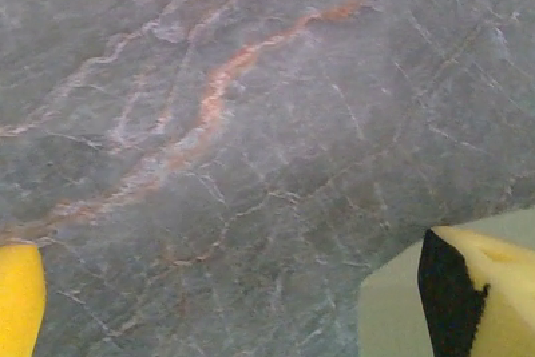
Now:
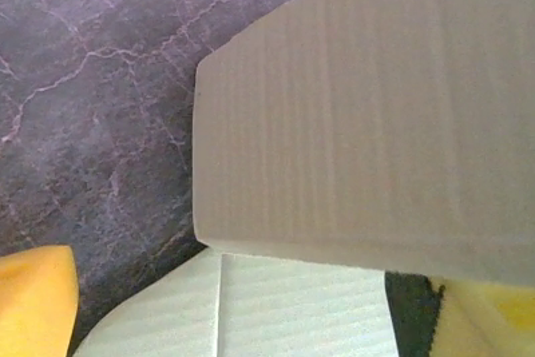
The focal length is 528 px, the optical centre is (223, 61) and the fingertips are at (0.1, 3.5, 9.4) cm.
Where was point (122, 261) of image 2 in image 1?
[279, 343]
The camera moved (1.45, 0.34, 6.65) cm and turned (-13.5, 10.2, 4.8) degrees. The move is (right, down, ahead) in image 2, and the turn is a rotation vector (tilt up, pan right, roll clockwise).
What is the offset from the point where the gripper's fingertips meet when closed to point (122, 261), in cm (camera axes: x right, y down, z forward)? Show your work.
In image 1: (279, 343)
Lens distortion: small
With the camera's turn undone = (279, 343) rotated by (13.5, -10.2, -4.8) degrees = (200, 196)
Parallax in x = 200 − 122 = 78 px
Pixels from centre = 200 − 223 = -23 px
Depth = (focal length × move right − pixels from centre × move ahead) / parallax = (528 × 1.45 − (-23) × 6.65) / 78 = (765.6 − (-152.95)) / 78 = 918.55 / 78 = 11.8 cm
Right of the camera = (x − centre x) × depth / focal length = (122 − 223) × 11.8 / 528 = -2.3 cm
Down from the camera = (y − centre y) × depth / focal length = (261 − 61) × 11.8 / 528 = 4.5 cm
Offset = (right, down, depth) − fingertips = (-2.3, 4.5, 11.8) − (0.1, 3.5, 9.4) = (-2.4, 1.0, 2.4) cm
Between the fingers? no
